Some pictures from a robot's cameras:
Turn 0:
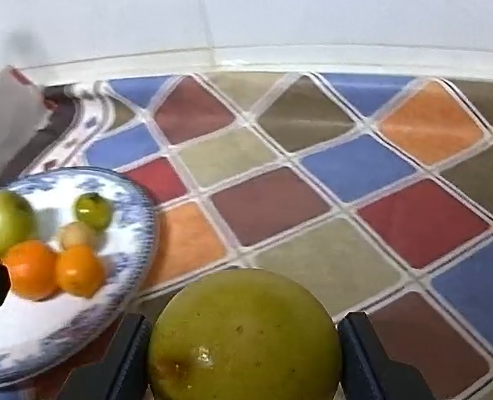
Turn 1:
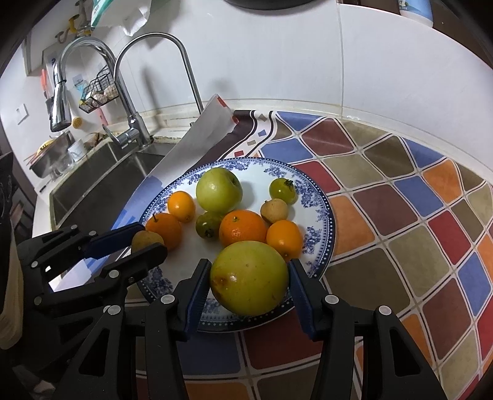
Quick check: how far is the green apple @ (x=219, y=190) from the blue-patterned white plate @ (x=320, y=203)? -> 10.4 cm
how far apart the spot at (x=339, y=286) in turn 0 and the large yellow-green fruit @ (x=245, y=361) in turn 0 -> 17.8 cm
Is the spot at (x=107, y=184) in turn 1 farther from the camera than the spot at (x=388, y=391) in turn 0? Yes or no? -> yes
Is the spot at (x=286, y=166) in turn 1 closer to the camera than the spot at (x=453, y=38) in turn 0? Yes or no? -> yes
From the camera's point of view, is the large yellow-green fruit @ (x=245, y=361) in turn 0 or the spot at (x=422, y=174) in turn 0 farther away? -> the spot at (x=422, y=174) in turn 0
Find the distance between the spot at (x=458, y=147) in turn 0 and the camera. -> 34.6 cm
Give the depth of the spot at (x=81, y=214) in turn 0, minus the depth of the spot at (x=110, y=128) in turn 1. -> -40.4 cm
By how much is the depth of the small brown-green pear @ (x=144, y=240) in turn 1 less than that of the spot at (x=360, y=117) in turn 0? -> 24.9 cm
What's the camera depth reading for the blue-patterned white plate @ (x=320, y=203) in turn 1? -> 18.6 cm
